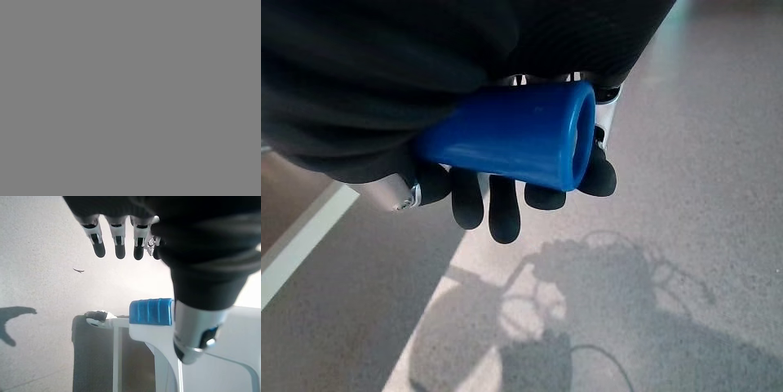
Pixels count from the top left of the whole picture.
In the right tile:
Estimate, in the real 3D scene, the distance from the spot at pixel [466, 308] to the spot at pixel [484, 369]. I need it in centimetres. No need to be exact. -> 9 cm or so.
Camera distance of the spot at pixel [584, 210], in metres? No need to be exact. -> That's 0.50 m.
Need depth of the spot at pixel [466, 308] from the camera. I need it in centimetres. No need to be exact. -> About 42 cm.
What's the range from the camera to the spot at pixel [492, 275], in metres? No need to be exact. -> The spot at pixel [492, 275] sits about 0.45 m away.
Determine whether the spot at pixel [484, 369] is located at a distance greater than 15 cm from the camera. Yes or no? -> Yes
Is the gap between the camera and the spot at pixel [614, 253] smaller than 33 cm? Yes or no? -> No
